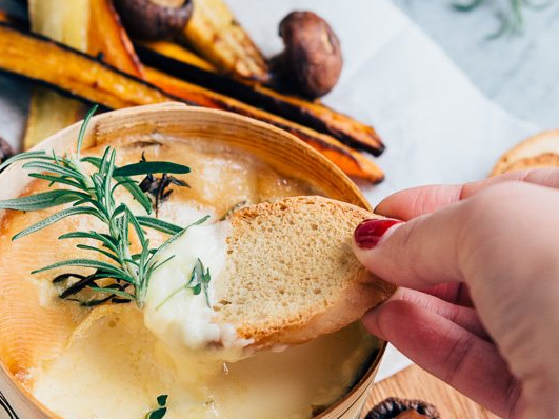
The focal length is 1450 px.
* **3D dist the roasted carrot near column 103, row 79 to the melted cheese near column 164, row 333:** 151 mm.
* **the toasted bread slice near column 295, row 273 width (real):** 50 mm.
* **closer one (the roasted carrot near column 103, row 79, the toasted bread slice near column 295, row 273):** The toasted bread slice.
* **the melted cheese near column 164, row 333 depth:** 385 mm.
